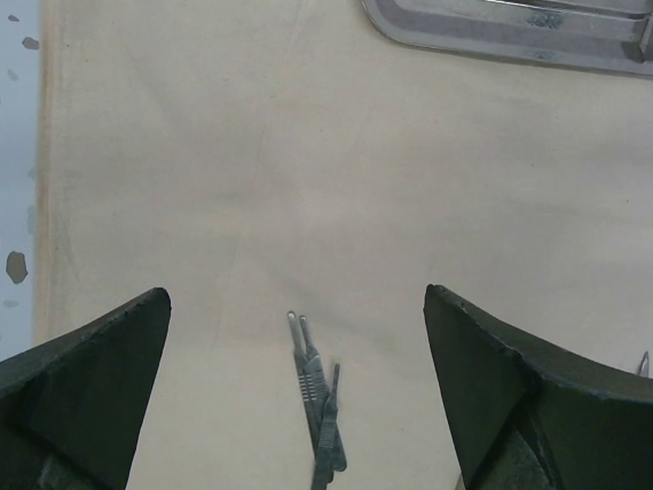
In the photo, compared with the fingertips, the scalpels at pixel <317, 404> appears lower.
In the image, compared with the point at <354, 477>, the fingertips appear higher.
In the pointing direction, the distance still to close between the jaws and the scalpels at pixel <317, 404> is 30 millimetres.
